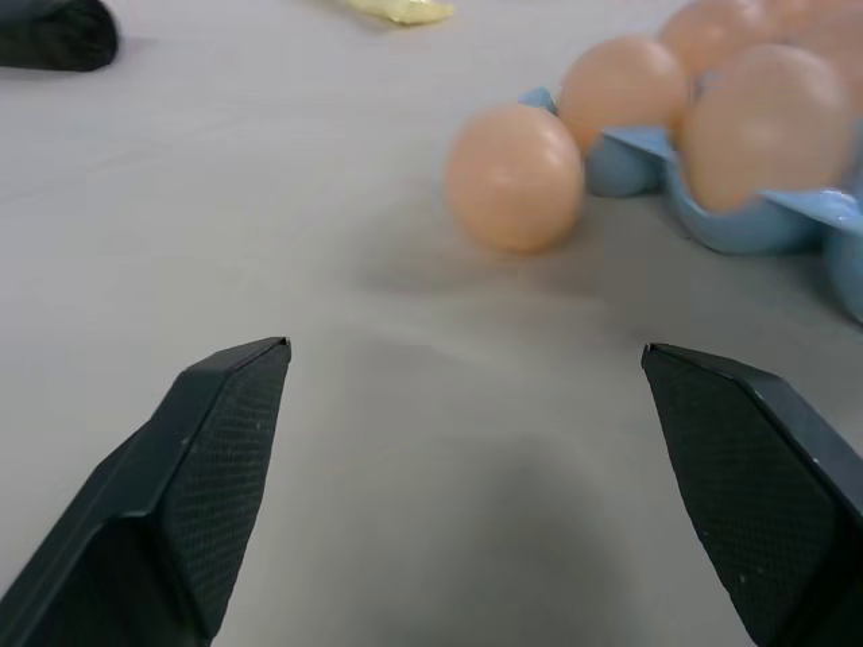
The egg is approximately 3.8cm in width.
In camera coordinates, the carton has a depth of 13.5cm.
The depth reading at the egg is 13.9cm.
